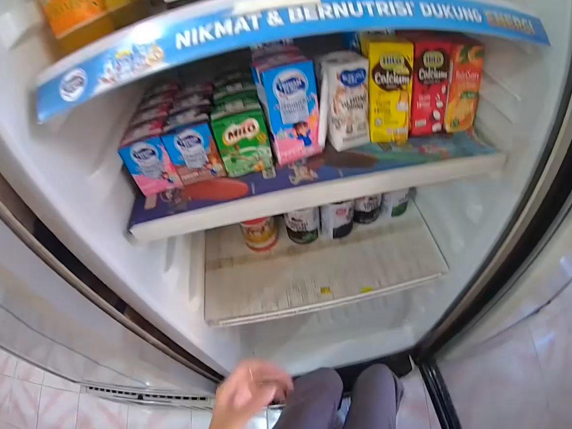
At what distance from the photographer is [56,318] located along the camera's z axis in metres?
0.30

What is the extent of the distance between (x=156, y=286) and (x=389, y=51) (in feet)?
1.26

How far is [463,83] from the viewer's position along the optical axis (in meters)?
0.29

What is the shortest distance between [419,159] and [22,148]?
15.11 inches

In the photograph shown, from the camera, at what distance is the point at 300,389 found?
1.762 feet

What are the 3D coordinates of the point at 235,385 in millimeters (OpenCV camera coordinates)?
(-52, 193, 295)

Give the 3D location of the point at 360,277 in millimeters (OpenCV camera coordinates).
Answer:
(137, 111, 523)

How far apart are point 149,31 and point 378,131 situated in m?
0.26

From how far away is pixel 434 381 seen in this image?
0.65m

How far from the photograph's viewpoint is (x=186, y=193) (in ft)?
1.06

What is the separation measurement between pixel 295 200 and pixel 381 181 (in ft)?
0.30

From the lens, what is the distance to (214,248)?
606 mm

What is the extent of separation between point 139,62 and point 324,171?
8.53 inches

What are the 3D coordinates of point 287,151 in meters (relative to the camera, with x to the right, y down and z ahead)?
(0.003, -0.068, 0.320)

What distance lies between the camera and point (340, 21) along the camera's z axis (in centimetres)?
15.5

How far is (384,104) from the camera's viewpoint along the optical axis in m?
0.30

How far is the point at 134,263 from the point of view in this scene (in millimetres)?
307
